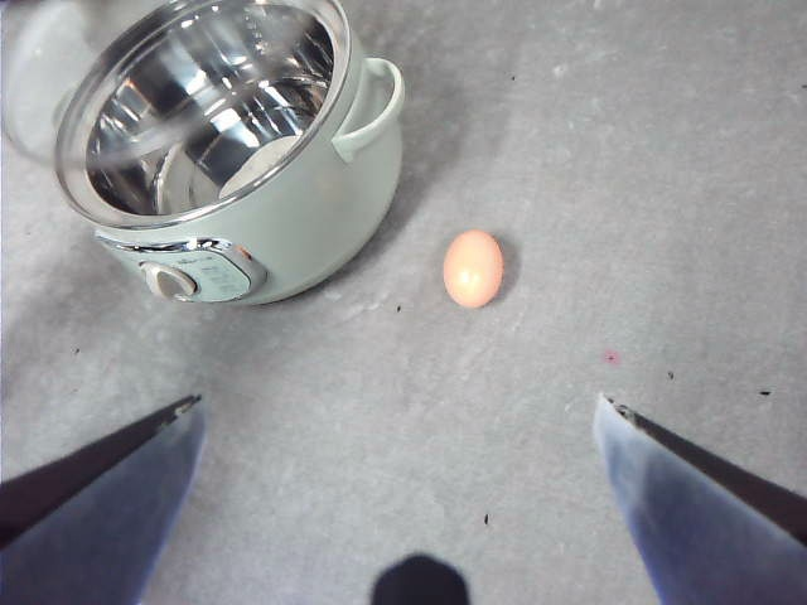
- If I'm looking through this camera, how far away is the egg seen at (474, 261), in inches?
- approx. 15.4 inches
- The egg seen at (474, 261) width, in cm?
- approx. 4.1 centimeters
